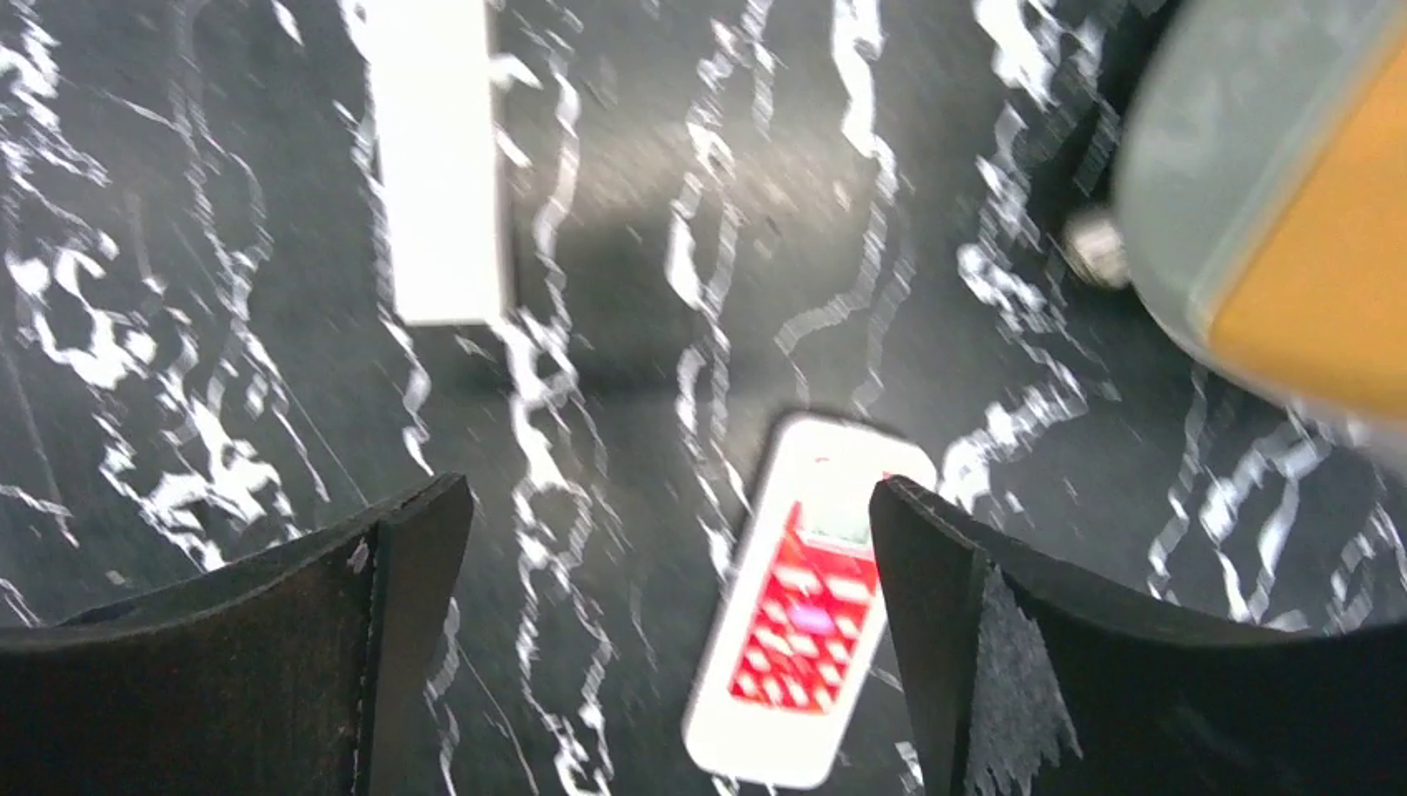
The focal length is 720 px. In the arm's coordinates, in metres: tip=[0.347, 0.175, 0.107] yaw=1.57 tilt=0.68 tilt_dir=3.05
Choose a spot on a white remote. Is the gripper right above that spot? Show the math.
White remote: pixel (798, 630)
Going straight down, the gripper lands at: (656, 402)
Error right in the image ≈ 0.047 m
Error up in the image ≈ -0.079 m
Image right, in the arm's axes = (cos(yaw), sin(yaw)) = (cos(1.57), sin(1.57)) = (0.001, 1.000)
Image up, in the arm's axes = (-sin(yaw), cos(yaw)) = (-1.000, 0.001)
Move = error right × image right + error up × image up = 0.047 × (0.001, 1.000) + (-0.079) × (-1.000, 0.001) = (0.079, 0.047) m
New position = tip + move = (0.347, 0.175) + (0.079, 0.047) = (0.426, 0.222) m
Length of the move = √(0.079² + 0.047²) = 0.092 m
Lined up (within 0.02 m)? 0.092 ≥ 0.02, so no
